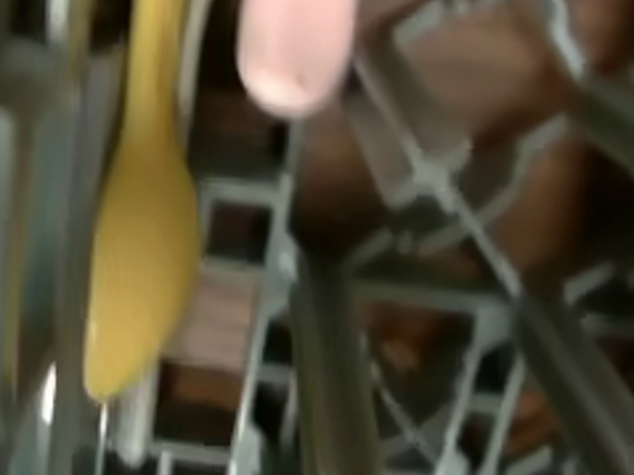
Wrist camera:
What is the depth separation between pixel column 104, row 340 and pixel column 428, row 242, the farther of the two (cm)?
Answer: 4.3
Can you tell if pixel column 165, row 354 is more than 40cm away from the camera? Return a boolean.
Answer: false
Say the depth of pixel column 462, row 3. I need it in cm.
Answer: 18.8
